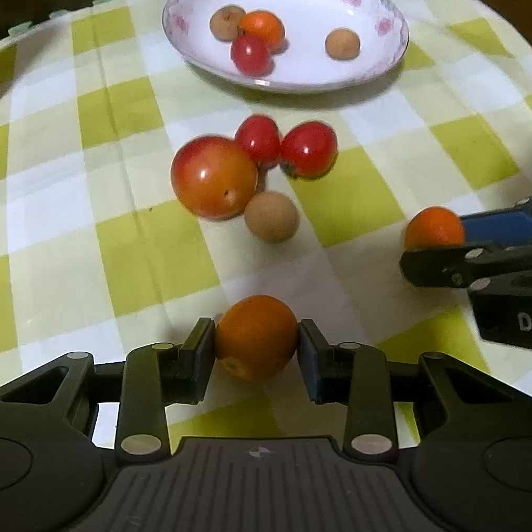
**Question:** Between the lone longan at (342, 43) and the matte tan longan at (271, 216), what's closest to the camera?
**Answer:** The matte tan longan

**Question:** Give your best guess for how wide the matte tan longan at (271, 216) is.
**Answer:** 2.8cm

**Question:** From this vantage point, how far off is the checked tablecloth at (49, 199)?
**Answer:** 20.8cm

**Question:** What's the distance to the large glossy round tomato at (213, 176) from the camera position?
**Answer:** 18.3cm

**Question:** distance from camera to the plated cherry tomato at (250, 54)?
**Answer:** 23.5cm

